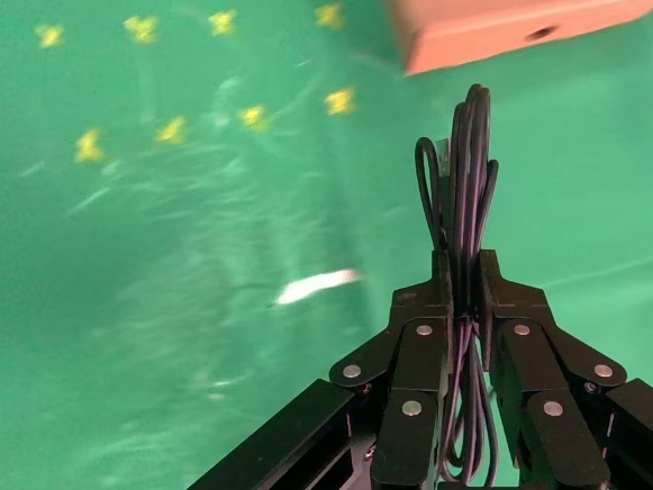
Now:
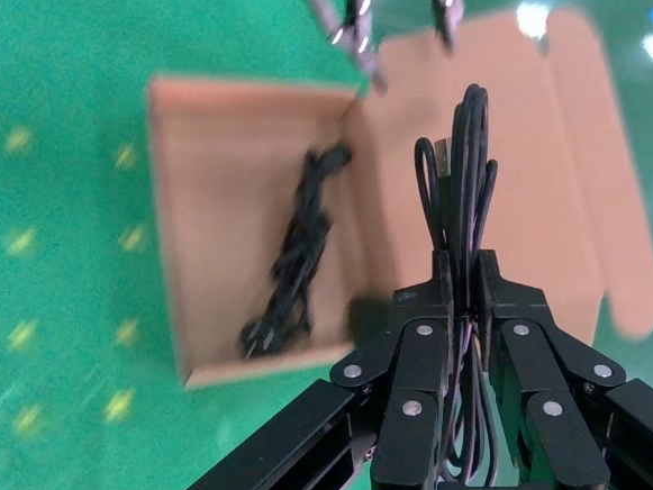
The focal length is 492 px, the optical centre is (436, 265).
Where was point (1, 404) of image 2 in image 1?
[212, 94]
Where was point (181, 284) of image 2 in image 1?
out of view
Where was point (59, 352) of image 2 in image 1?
[253, 36]
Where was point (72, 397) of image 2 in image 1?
[279, 88]
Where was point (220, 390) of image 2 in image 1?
[437, 84]
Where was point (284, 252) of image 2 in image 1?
out of view
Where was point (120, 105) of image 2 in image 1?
out of view
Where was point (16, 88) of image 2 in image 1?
out of view
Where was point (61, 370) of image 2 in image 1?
[261, 57]
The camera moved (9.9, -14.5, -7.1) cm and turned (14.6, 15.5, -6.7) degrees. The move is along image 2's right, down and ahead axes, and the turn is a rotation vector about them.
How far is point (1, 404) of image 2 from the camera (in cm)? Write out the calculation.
Match in image 1: (212, 94)
Lens distortion: small
Corrected for the turn = (212, 94) rotated by (-14.6, -15.5, 6.7) degrees = (65, 174)
Disparity in y = 174 - 404 = -230 px
Pixels from centre = 174 - 265 = -91 px
Depth = (focal length · move down - pixels from centre · move ahead) / disparity = (492 · (-14.5) - (-91) · (-7.1)) / (-230) = (-7134 - 646.1) / (-230) = -7780.1 / (-230) = 33.8 cm
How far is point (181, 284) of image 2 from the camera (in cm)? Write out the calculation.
Match in image 1: out of view, so can't triangulate
Depth ≈ 40.8 cm
